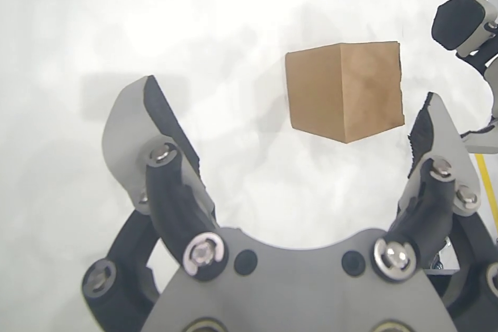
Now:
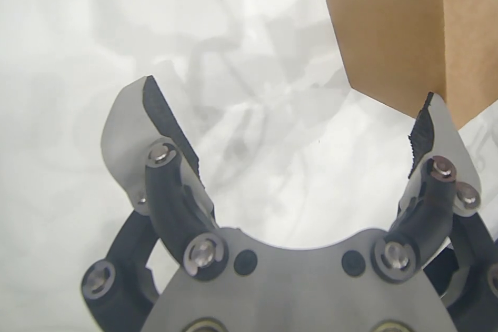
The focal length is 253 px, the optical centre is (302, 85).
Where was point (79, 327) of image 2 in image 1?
out of view
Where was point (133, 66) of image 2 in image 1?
hidden
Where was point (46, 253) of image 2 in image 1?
[74, 257]
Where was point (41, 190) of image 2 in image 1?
[79, 199]
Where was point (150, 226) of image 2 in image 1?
on the gripper
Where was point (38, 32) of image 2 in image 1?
[91, 86]
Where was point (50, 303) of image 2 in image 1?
[70, 310]
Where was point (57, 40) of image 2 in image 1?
[103, 90]
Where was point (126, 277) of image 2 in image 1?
on the gripper
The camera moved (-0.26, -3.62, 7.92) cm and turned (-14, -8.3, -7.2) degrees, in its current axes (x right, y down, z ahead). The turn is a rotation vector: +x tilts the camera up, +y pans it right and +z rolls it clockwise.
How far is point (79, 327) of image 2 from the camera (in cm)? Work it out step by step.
In image 1: out of view, so can't triangulate
Depth ~ 14.0 cm
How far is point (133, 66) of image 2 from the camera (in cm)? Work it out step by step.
In image 1: hidden, so can't triangulate
Depth ~ 12.1 cm
